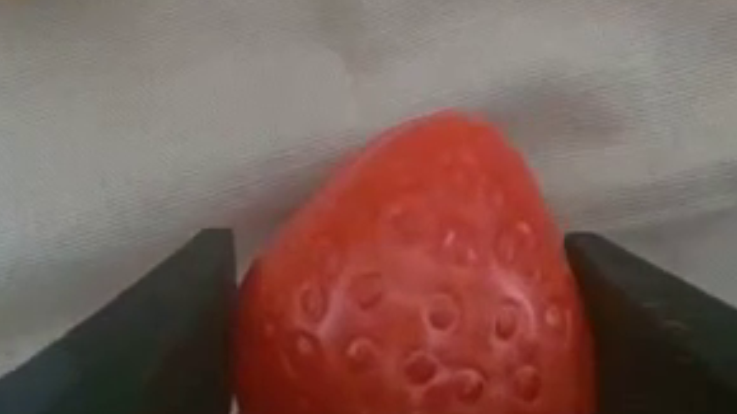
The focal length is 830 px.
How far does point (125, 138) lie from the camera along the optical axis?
12.2cm

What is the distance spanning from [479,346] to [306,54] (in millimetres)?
53

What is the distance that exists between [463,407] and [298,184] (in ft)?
0.152

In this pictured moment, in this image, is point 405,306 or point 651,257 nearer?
point 405,306

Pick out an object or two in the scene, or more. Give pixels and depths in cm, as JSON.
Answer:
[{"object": "red strawberry", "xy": [410, 328], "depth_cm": 9.0}]

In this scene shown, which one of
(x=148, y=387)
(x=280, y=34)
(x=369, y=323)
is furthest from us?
(x=280, y=34)

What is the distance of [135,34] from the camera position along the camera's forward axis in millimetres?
121

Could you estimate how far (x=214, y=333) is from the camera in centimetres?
8.7

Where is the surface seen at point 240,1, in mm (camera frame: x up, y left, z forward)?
(30, 19, 120)

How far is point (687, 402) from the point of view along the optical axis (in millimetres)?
78

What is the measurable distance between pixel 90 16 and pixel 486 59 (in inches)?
2.33

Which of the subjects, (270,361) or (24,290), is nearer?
(270,361)

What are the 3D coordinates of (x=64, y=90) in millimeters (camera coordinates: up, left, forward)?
(18, 46, 122)

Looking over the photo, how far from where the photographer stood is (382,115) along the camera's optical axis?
4.78 inches

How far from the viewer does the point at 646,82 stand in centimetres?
12.1

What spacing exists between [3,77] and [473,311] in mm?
80

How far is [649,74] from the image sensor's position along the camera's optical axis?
0.121m

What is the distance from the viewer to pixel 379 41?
120 mm
